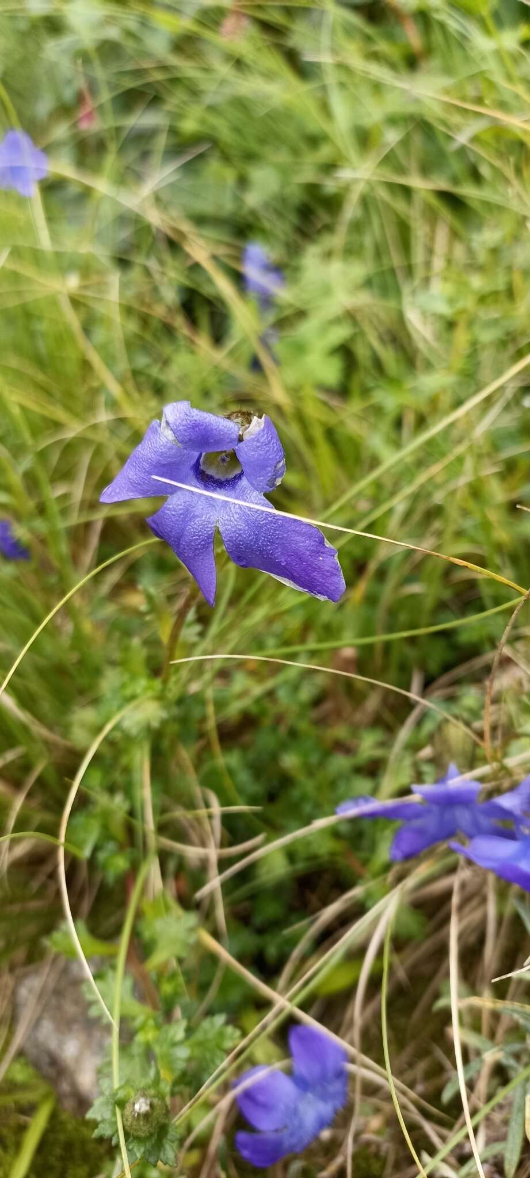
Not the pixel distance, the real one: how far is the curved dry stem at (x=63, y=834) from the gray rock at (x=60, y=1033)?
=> About 5.1 cm, straight-line.
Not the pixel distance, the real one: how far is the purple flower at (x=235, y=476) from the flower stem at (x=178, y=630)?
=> About 3.0 cm, straight-line.
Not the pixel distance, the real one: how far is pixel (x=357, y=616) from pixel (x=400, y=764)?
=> About 3.8 cm, straight-line.
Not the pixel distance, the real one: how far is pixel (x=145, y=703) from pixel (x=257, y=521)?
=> About 5.5 cm, straight-line.
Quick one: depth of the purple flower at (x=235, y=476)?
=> It's about 16.4 cm away.
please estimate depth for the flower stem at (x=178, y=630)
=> I'd say 18.1 cm.
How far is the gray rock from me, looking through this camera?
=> I'd say 21.2 cm.
